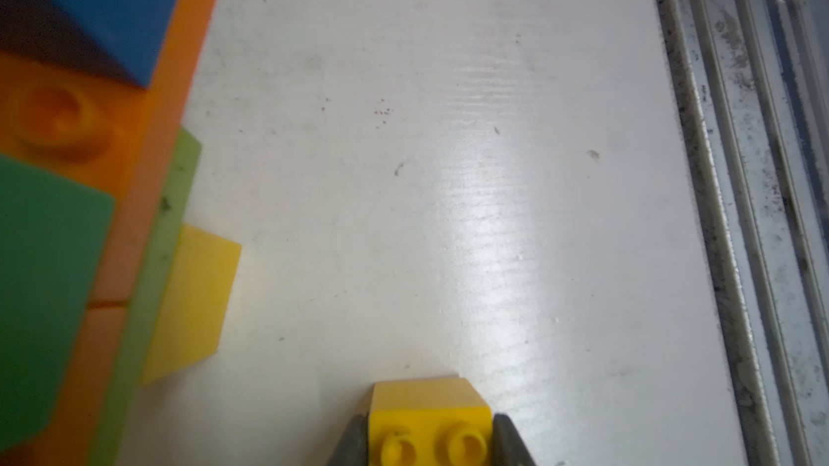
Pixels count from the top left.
**Tell me whether the orange plate located at [87, 127] sits left of the fingers. Answer yes or no.**
yes

**How far must the end effector travel sideways and vertically to aim directly at the yellow block located at [430, 417] in centimeters? Number only. Use signs: + is right and up.**
0.0, 1.3

**Depth reading at the orange plate located at [87, 127] in centimeters? Number only.**
4.8

